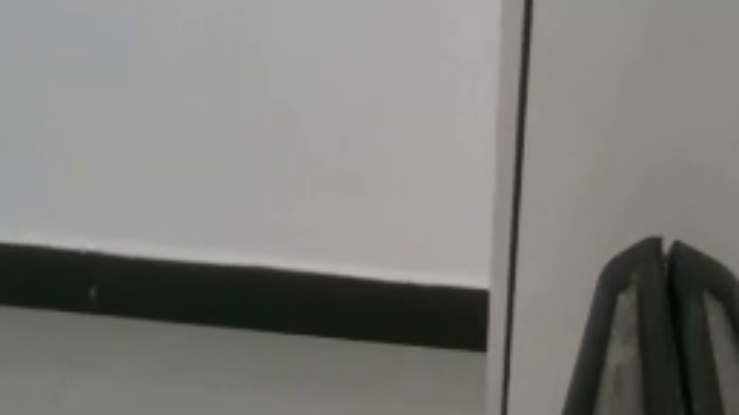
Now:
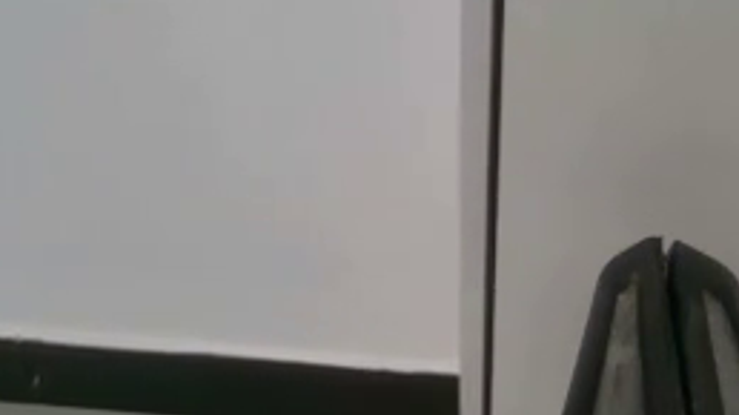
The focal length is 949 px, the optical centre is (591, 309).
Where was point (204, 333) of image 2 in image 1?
[252, 246]
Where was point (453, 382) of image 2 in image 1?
[482, 297]
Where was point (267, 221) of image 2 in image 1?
[314, 140]
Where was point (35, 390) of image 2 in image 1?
[96, 300]
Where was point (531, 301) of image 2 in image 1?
[568, 142]
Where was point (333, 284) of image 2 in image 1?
[370, 200]
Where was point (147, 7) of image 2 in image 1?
out of view
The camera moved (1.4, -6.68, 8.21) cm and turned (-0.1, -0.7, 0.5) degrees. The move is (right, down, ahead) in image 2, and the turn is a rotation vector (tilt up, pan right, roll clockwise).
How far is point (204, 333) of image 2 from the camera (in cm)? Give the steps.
In image 1: (252, 246)
Lens distortion: small
Corrected for the turn = (252, 246) rotated by (0.1, 0.7, -0.5) degrees = (264, 248)
Disparity in y = 248 - 333 = -85 px
Pixels from centre = 248 - 309 = -61 px
Depth = (focal length * move down - pixels from centre * move ahead) / disparity = (949 * (-6.68) - (-61) * 8.21) / (-85) = (-6339.32 - (-500.81)) / (-85) = -5838.51 / (-85) = 68.7 cm
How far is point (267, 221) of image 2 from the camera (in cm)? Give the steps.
In image 1: (314, 140)
Lens distortion: small
Corrected for the turn = (314, 140) rotated by (0.1, 0.7, -0.5) degrees = (325, 141)
Disparity in y = 141 - 221 = -80 px
Pixels from centre = 141 - 309 = -168 px
Depth = (focal length * move down - pixels from centre * move ahead) / disparity = (949 * (-6.68) - (-168) * 8.21) / (-80) = (-6339.32 - (-1379.28)) / (-80) = -4960.04 / (-80) = 62.0 cm
